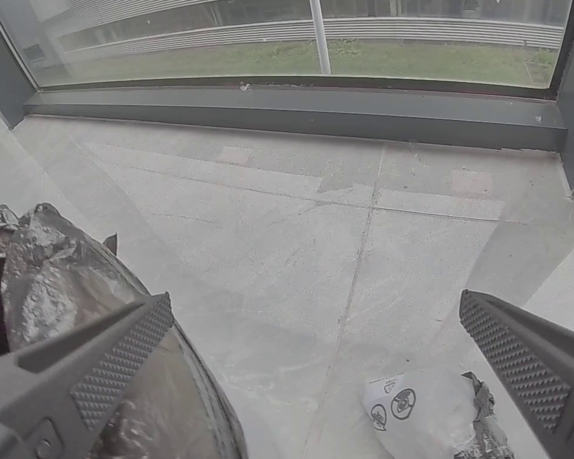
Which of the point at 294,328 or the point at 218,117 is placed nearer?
the point at 294,328

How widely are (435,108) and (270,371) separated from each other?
373 millimetres

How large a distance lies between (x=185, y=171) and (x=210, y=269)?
0.181 meters

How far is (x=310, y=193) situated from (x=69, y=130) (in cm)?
64.1

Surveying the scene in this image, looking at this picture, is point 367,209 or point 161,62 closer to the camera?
point 367,209

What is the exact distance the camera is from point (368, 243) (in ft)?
1.100

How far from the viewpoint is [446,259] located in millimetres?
303

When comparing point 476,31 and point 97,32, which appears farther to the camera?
point 97,32

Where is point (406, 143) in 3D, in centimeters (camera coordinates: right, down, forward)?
(16.7, -11.4, 39.7)

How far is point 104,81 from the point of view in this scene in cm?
64.8

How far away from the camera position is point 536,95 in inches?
12.82

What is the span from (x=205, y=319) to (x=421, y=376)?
217 millimetres

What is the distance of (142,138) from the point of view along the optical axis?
547 millimetres

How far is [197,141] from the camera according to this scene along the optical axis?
50.5 centimetres

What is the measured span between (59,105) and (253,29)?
24.21 inches

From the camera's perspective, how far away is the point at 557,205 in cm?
29.0

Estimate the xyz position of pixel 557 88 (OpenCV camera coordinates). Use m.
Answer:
(0.378, -0.170, 0.300)

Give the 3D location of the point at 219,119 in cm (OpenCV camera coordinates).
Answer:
(-11.8, -18.3, 49.9)

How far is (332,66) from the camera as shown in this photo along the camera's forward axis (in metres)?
0.425

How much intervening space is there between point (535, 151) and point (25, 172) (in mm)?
975

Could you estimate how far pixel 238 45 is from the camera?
45.0 cm
